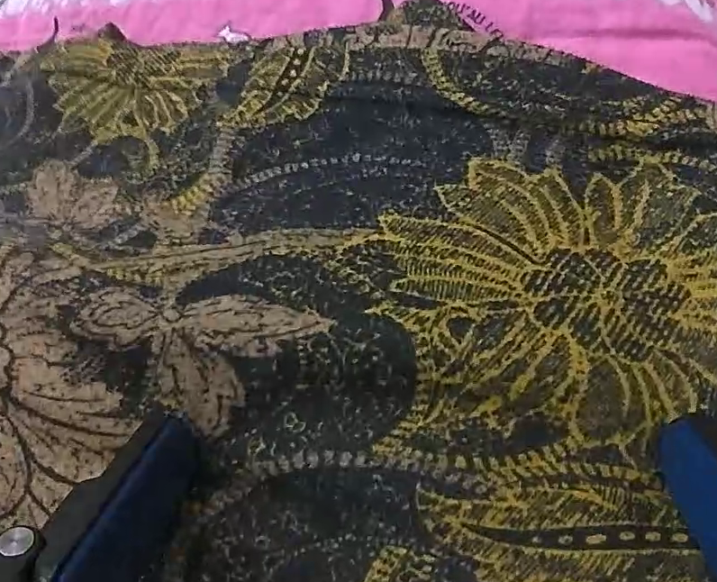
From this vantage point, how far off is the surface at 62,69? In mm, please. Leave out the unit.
197
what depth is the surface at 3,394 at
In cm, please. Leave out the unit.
11.5
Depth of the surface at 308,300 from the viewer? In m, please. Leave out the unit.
0.120
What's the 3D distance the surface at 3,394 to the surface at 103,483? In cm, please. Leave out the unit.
5.4
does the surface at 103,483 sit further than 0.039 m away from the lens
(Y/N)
Y
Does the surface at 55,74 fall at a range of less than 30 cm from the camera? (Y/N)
Y
